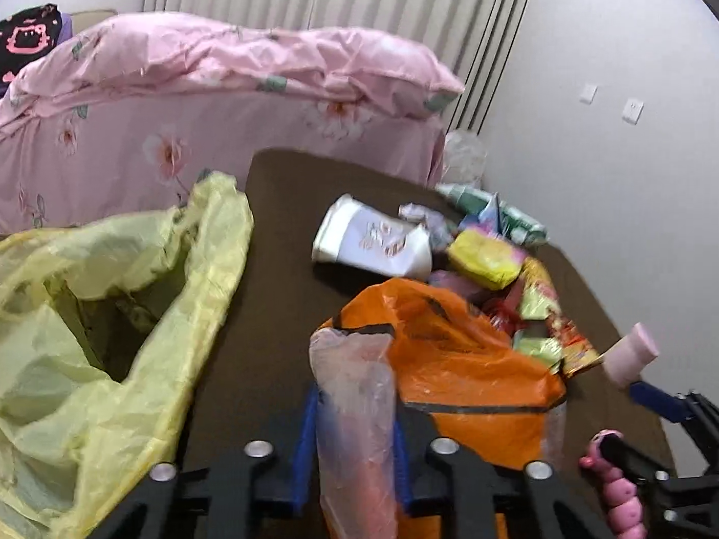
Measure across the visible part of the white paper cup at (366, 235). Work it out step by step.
Real size ≈ 7.9 cm
Edge pixels: (320, 225), (432, 249)
Size in the image = sqrt((432 - 320)^2 + (249 - 225)^2) = 115 px
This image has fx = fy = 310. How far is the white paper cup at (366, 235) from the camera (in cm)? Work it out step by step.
Distance from the camera = focal length * real size / size in the image = 310 * 7.9 / 115 = 21.3 cm
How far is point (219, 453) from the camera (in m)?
0.12
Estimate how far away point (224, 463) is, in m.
0.07
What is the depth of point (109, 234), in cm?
18.0
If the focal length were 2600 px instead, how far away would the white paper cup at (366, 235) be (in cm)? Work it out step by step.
Distance from the camera = focal length * real size / size in the image = 2600 * 7.9 / 115 = 178.6 cm
